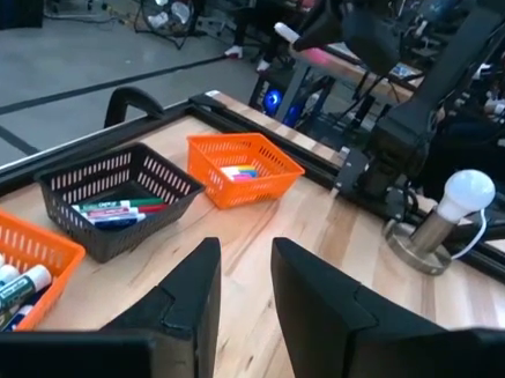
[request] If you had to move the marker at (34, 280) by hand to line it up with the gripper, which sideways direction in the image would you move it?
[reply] right
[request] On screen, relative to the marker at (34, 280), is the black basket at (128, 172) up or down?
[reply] up
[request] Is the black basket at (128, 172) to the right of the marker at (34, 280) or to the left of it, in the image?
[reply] right
